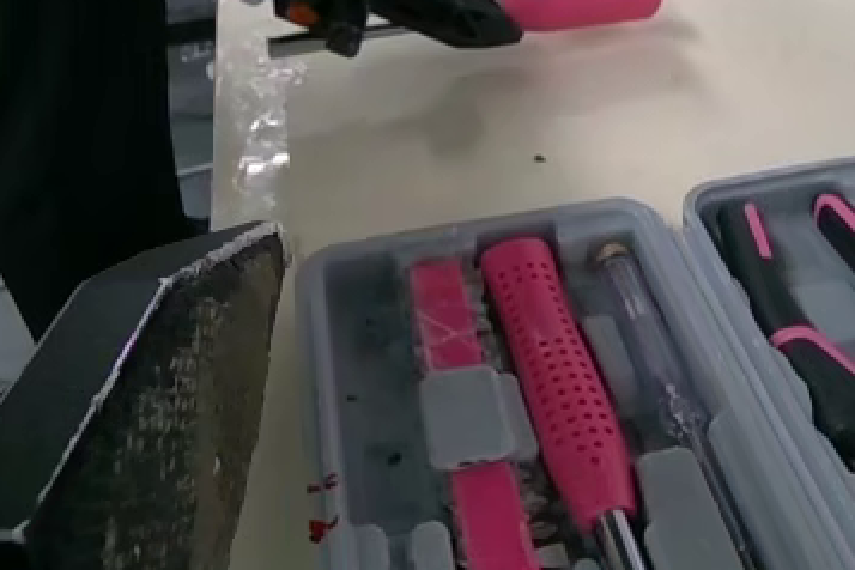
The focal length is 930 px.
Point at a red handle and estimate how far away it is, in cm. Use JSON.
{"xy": [580, 439], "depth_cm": 24.2}
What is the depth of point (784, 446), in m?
0.240
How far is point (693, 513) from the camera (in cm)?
23.0
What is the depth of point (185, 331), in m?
0.073
